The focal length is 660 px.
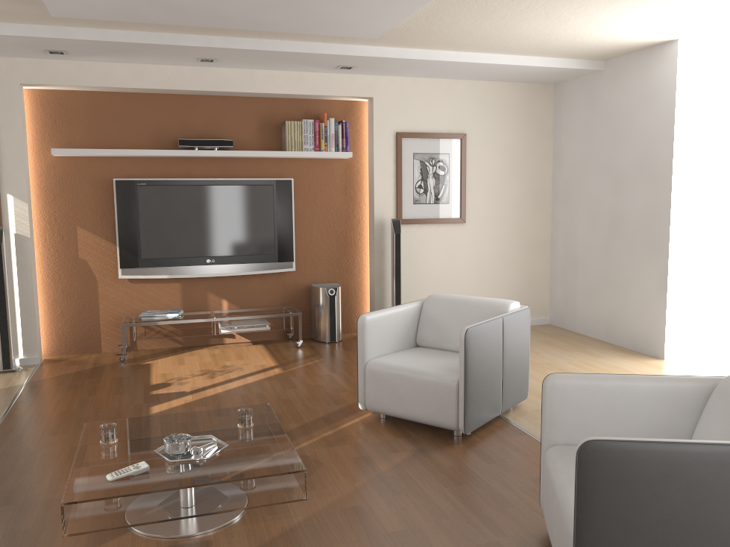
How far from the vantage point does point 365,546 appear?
2.62 m

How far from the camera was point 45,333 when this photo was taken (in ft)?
19.1

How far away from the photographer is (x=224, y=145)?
596cm

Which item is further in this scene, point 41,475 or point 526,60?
point 526,60

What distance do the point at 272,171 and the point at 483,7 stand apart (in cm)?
269

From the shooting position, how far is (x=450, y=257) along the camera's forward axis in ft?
21.9

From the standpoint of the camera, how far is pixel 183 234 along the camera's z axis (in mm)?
6006

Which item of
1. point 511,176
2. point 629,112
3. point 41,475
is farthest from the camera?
point 511,176

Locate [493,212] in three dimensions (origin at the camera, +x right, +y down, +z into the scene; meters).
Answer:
(1.31, -0.62, 6.76)

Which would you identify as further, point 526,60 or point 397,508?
point 526,60

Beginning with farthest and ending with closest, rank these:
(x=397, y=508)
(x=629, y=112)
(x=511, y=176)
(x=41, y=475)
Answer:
1. (x=511, y=176)
2. (x=629, y=112)
3. (x=41, y=475)
4. (x=397, y=508)

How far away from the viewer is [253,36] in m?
5.00

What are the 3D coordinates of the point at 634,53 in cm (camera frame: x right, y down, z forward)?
(232, -189, 566)

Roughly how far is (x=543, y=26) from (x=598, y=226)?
7.17 ft

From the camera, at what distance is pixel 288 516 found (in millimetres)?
2884

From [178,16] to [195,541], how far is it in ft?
10.2

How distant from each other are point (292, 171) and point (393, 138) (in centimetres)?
101

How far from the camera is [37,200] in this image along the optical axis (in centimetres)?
570

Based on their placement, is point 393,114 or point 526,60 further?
point 393,114

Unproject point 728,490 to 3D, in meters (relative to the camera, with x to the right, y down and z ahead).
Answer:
(1.06, 0.63, 1.92)

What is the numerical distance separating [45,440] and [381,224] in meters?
3.56

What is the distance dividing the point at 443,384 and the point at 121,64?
390 centimetres

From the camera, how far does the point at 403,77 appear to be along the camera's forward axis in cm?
631
